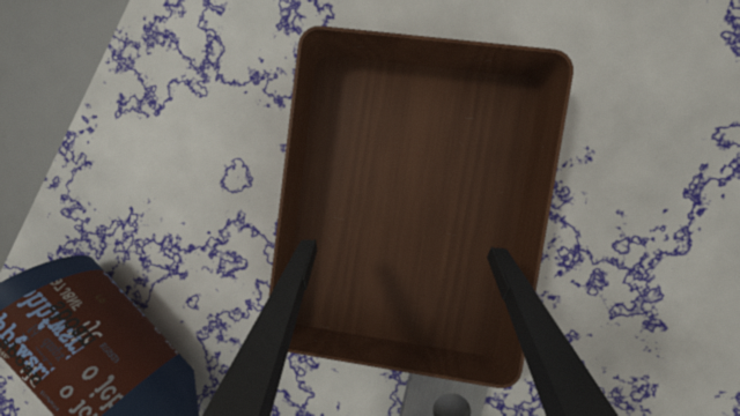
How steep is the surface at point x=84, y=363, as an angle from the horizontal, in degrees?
39
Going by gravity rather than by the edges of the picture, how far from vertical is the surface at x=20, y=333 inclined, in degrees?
73
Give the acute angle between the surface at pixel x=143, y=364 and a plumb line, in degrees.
16
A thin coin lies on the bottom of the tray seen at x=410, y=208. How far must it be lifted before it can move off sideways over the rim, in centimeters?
3.2
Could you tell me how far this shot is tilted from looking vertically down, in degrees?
5
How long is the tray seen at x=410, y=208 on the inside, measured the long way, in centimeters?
20.8
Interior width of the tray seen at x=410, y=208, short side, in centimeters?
16.4
